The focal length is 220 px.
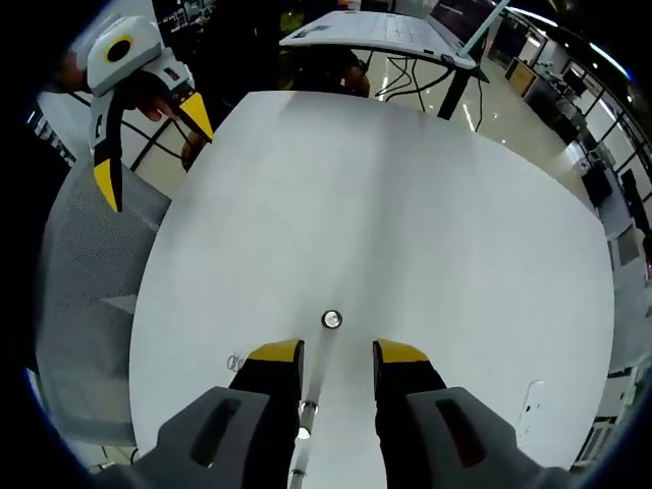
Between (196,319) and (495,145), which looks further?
(495,145)

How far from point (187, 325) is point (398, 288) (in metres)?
0.237

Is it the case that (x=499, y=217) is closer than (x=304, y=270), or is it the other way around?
(x=304, y=270)

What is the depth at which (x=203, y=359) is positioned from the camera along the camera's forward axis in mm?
180

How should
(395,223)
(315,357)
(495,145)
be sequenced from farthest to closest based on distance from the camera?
(495,145) → (395,223) → (315,357)

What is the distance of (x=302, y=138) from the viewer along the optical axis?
282 millimetres

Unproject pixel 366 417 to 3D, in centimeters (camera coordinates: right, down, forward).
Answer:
(3.2, 17.0, 16.7)

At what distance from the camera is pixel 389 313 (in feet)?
0.675

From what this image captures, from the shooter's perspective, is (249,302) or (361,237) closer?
(249,302)

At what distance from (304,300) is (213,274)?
0.107m

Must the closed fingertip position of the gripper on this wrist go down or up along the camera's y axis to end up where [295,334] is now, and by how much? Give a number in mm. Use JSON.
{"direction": "down", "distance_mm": 22}

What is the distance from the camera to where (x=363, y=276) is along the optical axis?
0.218m

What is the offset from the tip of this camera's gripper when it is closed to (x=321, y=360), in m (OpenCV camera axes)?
(-0.017, 0.045, 0.063)

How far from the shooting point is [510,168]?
294 millimetres

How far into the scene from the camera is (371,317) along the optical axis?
0.669 feet

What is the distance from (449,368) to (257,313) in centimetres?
21.4

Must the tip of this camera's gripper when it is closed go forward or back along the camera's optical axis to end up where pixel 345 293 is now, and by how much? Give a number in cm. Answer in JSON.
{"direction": "forward", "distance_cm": 8.6}

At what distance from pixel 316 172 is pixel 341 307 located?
165mm

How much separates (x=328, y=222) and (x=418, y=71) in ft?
8.723

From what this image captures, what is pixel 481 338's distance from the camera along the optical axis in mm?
195

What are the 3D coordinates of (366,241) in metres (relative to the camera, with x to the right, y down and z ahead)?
(0.034, -0.008, 0.230)

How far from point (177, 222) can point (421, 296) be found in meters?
0.315

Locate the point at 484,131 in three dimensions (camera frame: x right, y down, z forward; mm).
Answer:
(1403, -1096, 1436)

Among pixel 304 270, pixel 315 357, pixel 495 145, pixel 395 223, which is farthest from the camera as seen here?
pixel 495 145

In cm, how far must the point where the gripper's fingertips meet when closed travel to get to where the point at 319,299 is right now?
8.6

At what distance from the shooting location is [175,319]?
19.2 centimetres

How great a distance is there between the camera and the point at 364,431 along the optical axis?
161 mm
